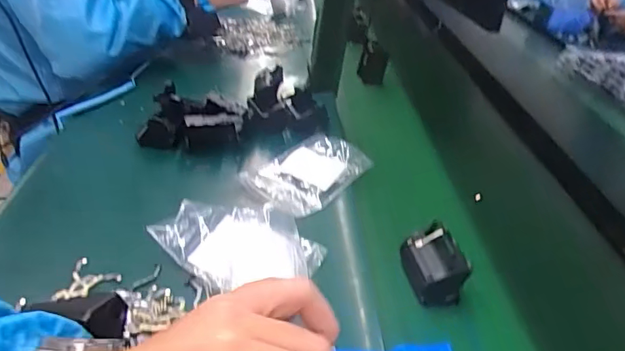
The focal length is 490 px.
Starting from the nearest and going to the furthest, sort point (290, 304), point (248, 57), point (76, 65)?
1. point (290, 304)
2. point (76, 65)
3. point (248, 57)

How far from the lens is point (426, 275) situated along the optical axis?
44.0 centimetres

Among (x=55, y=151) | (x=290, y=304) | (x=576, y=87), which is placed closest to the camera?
(x=290, y=304)

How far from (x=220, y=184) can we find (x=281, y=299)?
1.067 feet

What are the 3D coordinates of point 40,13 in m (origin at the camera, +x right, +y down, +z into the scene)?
(-0.395, -0.235, 0.706)

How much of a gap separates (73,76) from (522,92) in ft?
2.997

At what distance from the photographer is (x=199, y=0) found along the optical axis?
2.736ft

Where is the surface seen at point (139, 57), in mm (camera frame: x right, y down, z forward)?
(-282, -194, 799)

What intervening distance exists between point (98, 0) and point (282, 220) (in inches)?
18.25

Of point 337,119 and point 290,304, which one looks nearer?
point 290,304

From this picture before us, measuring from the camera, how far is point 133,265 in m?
0.436

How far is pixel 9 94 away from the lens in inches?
33.79

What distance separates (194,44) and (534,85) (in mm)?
737

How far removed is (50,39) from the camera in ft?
2.404

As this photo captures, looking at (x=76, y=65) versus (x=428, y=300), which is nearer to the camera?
(x=428, y=300)

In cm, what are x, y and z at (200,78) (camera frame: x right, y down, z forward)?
(-19.7, -17.1, 86.3)

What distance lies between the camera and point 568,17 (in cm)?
138.0

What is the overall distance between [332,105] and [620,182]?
65.1cm

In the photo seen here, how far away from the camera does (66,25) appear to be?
2.317 ft

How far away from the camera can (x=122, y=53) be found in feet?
2.475

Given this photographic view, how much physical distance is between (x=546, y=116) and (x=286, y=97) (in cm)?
65.1

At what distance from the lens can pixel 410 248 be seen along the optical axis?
0.470 m

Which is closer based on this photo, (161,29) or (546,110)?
(161,29)
